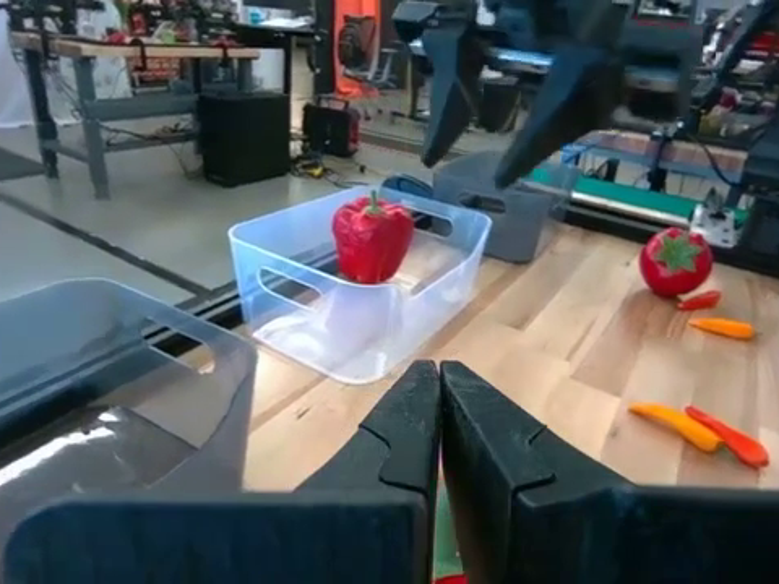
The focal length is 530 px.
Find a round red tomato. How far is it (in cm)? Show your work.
Pixel: (677, 252)
Edges: (649, 287), (700, 237)
Apparent size = √((700 − 649)² + (287 − 237)²) = 71 px
Physical size ≈ 6.6 cm
Distance from the camera = focal length × physical size / apparent size = 530 × 6.6 / 71 = 49.3 cm
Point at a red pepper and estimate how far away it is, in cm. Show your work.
Pixel: (370, 219)
Edges: (335, 237), (411, 237)
Apparent size = 411 − 335 = 76 px
Physical size ≈ 7.1 cm
Distance from the camera = focal length × physical size / apparent size = 530 × 7.1 / 76 = 49.5 cm
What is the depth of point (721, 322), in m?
0.480
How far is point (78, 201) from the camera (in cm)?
315.0
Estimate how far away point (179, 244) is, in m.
2.740
